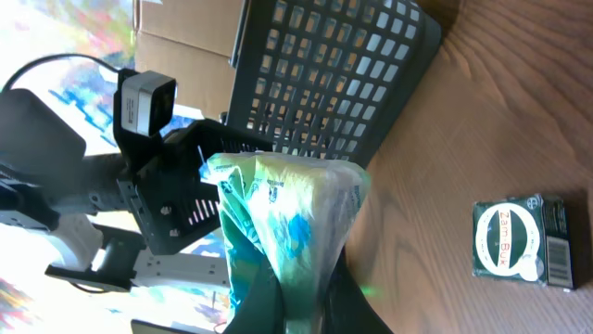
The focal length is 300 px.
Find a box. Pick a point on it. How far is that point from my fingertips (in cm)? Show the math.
Where the fingertips would meet: pixel (293, 276), depth ≈ 9.5 cm
Box: pixel (522, 241), depth ≈ 22.0 cm
Ahead = object depth - fingertip depth = 22.0 - 9.5 = 12.5 cm
Right of the fingertips ≈ 16.9 cm
Down from the fingertips ≈ 2.1 cm
Total distance = sqrt(ahead^2 + right^2 + down^2) = sqrt(12.5^2 + 16.9^2 + 2.1^2) = 21.1 cm
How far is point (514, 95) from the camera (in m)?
0.286
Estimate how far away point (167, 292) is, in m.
1.578
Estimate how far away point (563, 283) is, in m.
0.199
